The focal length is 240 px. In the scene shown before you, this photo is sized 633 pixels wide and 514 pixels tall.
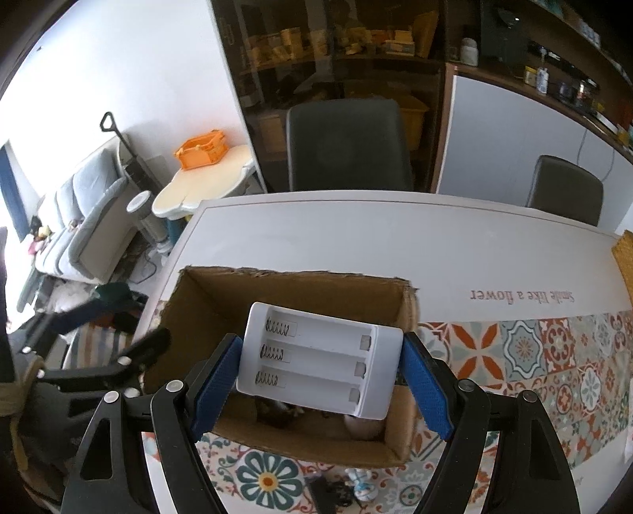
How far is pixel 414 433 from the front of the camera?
0.131m

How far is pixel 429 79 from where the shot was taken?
0.689 metres

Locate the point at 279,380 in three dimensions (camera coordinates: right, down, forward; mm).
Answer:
(-19, 50, 103)

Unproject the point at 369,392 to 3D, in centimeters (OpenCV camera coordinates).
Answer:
(2.2, 5.4, 9.8)

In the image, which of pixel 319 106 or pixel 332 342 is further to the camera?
pixel 319 106

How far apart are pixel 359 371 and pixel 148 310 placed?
1.545ft

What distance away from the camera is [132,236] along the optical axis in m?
1.543

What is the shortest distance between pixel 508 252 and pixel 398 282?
352mm

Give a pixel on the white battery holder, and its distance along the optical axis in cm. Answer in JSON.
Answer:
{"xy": [317, 364], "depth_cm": 10.5}

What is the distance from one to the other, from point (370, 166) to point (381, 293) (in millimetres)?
638

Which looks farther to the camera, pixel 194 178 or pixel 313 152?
pixel 194 178

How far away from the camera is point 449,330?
0.314 meters

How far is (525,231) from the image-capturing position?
39.6 centimetres

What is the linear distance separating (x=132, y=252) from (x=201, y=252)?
178.9 centimetres

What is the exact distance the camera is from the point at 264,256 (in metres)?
0.439

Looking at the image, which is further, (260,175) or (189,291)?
(260,175)

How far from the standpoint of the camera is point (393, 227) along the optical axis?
44.0cm

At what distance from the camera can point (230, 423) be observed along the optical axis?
0.674ft
